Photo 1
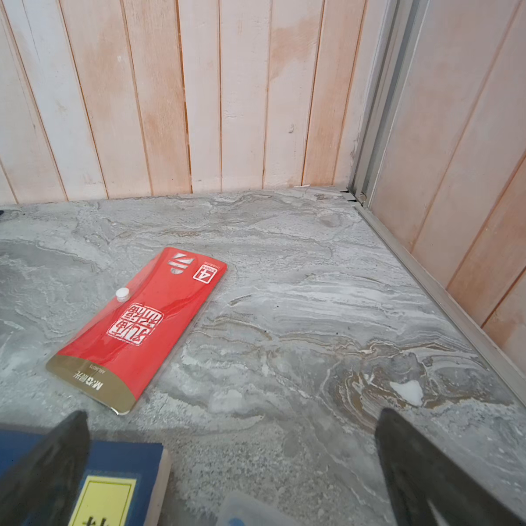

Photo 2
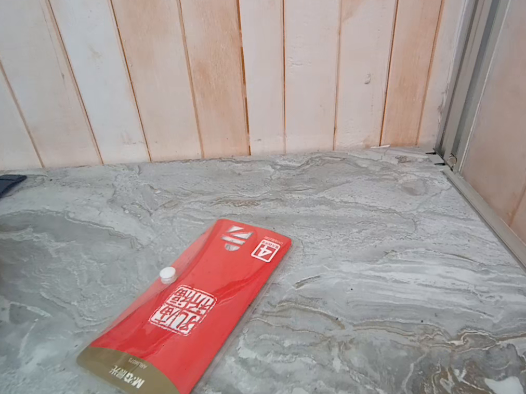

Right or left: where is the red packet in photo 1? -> Left.
